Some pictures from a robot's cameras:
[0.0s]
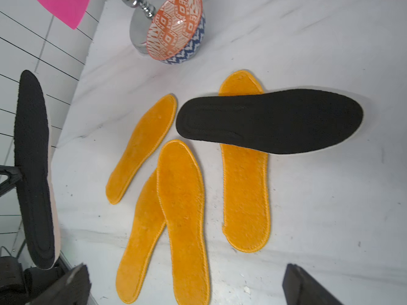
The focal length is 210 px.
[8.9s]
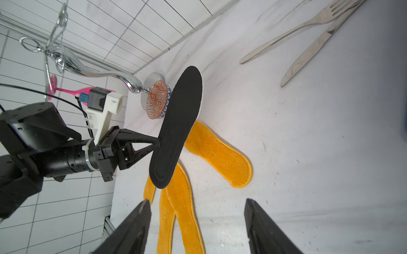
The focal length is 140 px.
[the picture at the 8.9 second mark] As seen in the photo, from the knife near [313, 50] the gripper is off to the left.
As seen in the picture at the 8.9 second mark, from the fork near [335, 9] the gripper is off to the left.
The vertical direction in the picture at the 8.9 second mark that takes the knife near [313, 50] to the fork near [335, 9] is up.
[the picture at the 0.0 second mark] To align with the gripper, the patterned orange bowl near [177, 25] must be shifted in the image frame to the right.
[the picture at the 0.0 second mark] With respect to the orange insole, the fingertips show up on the right side of the frame.
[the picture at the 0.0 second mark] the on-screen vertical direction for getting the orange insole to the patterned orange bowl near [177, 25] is up
